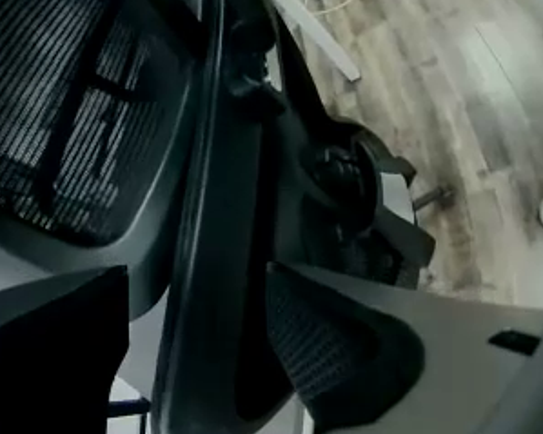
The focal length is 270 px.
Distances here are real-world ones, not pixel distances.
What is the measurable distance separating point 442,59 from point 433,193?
1.799ft

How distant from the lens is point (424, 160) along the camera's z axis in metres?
0.985

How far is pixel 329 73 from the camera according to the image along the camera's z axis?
1297mm

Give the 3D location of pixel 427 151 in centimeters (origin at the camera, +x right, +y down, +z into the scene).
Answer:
(58.7, -21.0, 97.8)

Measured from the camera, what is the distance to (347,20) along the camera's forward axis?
4.079ft

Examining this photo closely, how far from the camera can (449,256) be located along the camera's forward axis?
35.39 inches

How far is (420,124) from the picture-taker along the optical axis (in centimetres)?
99.7

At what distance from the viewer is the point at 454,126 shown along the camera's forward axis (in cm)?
91.4

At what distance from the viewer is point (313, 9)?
140.7 centimetres

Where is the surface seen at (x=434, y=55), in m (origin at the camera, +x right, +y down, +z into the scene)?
(0.709, -0.601, 0.955)

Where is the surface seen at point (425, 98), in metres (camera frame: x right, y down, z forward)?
(0.630, -0.420, 0.986)

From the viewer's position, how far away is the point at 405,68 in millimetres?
1041

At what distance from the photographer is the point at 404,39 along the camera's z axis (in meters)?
1.043
